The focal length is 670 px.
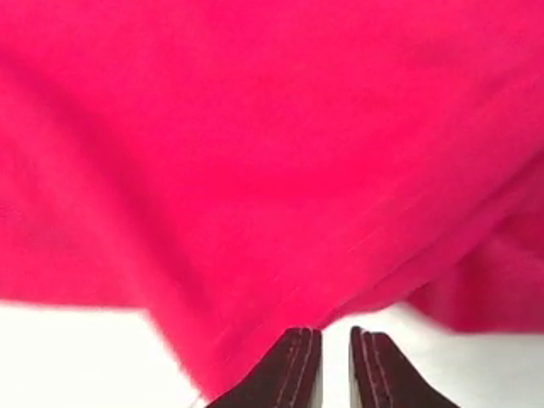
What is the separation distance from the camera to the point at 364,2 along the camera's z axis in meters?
0.191

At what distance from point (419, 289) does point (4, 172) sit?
145 millimetres

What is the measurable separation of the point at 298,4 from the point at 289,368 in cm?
12.3

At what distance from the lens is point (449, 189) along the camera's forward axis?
0.616ft

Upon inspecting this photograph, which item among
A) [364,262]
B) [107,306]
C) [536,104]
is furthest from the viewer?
[107,306]

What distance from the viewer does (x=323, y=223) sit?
0.669ft

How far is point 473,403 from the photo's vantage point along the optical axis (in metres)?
0.216

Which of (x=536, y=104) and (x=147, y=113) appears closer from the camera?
(x=536, y=104)

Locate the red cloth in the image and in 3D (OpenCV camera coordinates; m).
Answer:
(221, 67), at (-0.015, -0.041, 0.209)

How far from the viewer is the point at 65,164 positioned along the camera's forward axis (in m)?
0.226

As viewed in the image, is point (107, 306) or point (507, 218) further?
point (107, 306)

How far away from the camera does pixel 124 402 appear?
0.251 m

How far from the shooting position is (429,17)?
18.5 cm

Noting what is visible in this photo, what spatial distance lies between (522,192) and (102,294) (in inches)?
5.78

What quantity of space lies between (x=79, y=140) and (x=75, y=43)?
30 millimetres

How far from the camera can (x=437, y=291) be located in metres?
0.197

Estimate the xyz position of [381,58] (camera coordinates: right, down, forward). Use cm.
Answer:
(3.2, -4.2, 19.3)

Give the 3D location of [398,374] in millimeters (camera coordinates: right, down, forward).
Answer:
(21, 28, 106)
